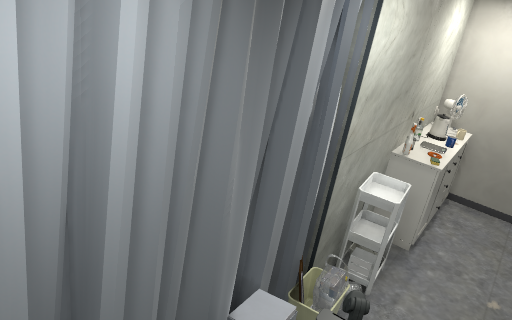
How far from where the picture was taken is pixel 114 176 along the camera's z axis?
4.194 feet

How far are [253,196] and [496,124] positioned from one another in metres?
3.429

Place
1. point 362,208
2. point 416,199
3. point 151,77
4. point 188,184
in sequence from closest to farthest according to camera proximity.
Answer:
1. point 151,77
2. point 188,184
3. point 362,208
4. point 416,199

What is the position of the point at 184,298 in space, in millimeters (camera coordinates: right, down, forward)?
(-323, 626, 2080)

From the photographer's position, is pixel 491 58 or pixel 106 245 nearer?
pixel 106 245

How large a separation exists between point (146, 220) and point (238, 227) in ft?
1.969

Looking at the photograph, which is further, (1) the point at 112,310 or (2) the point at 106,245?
(1) the point at 112,310

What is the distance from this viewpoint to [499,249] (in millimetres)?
4283

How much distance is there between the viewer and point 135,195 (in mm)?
1490

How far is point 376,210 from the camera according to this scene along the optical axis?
4055mm

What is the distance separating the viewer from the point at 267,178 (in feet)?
7.647

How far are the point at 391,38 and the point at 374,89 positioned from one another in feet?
1.034

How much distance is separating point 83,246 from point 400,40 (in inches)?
91.83

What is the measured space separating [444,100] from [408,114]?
127.9 cm

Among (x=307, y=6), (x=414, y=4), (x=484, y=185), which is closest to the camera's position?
(x=307, y=6)

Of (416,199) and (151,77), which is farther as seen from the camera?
(416,199)

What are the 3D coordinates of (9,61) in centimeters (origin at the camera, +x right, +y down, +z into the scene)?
(-49.9, -19.9, 93.1)

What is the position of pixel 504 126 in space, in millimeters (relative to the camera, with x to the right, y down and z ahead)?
(2513, -339, 4657)

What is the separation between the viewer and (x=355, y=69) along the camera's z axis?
260.3 cm

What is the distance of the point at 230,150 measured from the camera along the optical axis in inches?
70.42

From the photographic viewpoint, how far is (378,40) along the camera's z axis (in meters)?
2.581

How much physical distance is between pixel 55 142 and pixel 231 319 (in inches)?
57.26

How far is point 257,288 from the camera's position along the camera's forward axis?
257.9 centimetres
